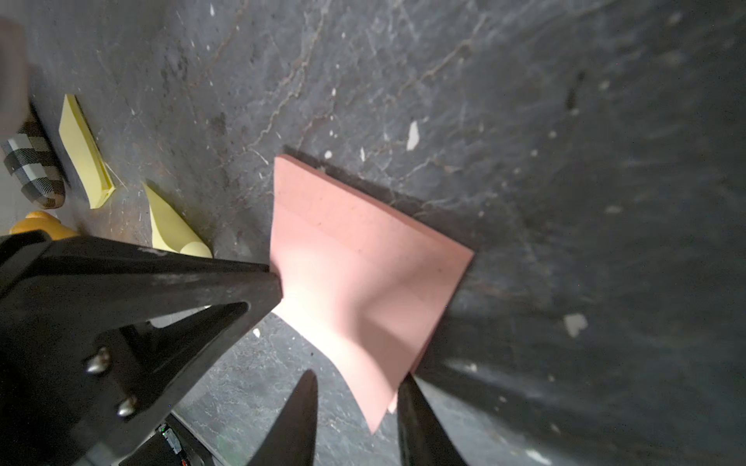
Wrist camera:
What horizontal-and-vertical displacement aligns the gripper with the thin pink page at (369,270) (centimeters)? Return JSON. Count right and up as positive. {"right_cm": 0.3, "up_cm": 3.5}
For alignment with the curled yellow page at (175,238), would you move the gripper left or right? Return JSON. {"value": "left"}
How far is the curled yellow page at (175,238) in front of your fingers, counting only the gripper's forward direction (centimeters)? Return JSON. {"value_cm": 7.8}
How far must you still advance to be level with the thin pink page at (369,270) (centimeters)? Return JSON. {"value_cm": 1.5}
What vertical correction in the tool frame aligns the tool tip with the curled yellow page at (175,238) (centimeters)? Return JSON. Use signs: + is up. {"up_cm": 1.4}
